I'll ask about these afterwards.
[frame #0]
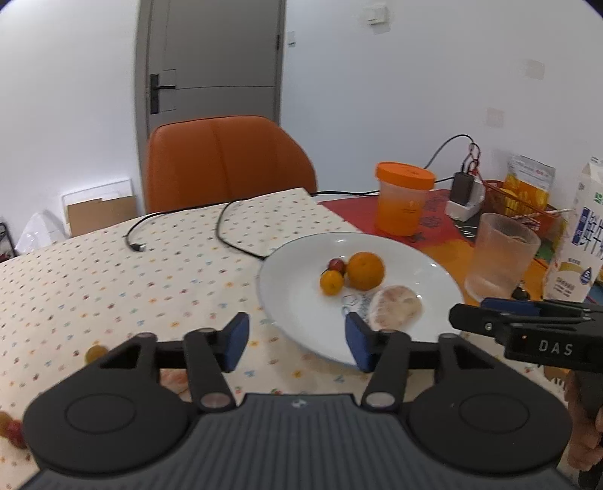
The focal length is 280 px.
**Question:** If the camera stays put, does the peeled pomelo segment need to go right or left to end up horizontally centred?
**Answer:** left

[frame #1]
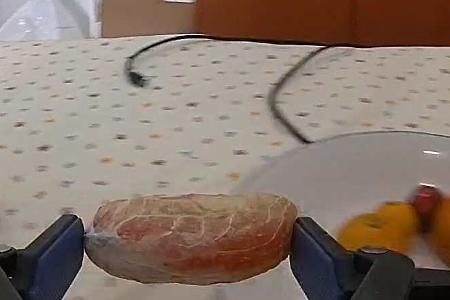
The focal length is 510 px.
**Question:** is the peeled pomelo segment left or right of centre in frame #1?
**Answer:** left

